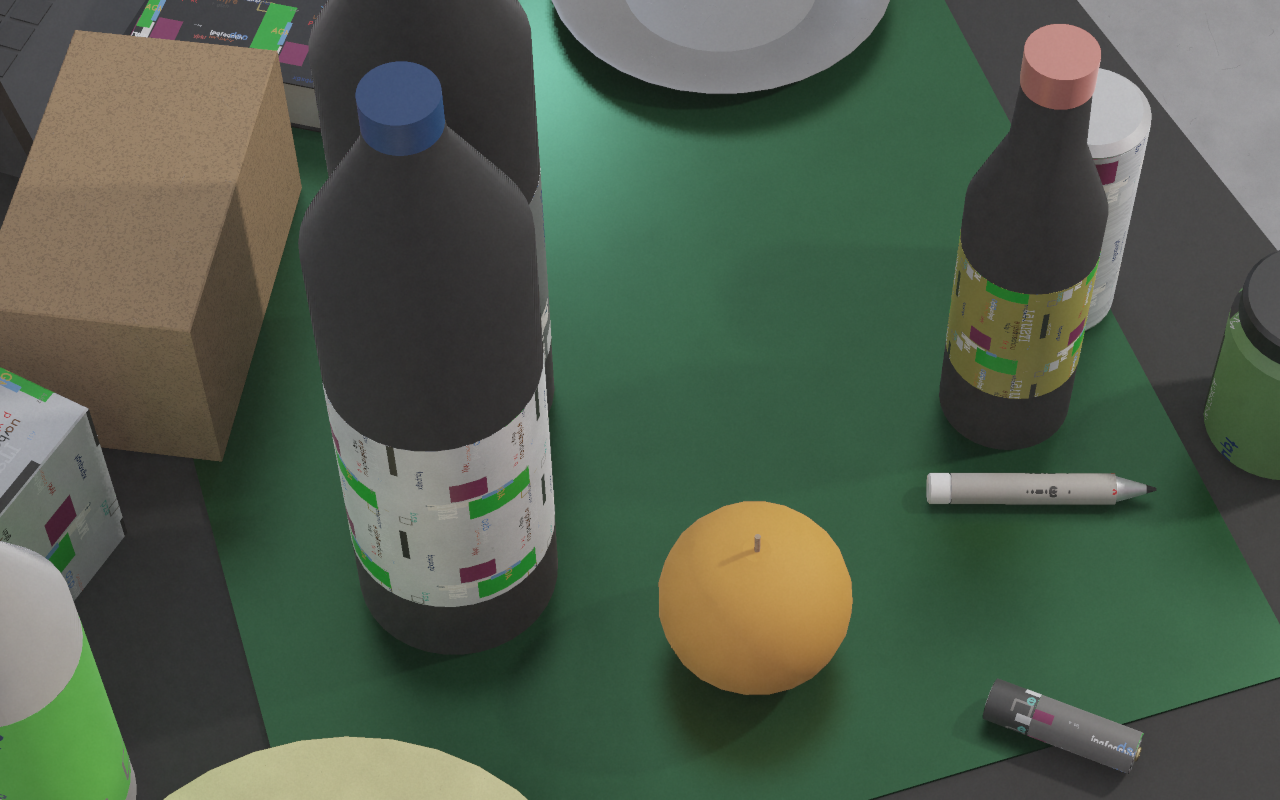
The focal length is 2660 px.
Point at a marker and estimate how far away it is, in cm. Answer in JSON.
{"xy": [1031, 488], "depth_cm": 118.2}
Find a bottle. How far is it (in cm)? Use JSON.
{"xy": [1028, 255], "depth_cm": 109.7}
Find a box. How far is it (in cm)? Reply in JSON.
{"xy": [150, 237], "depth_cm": 116.1}
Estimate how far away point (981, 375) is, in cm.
117.2
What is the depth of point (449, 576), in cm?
109.8
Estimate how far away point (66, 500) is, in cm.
112.7
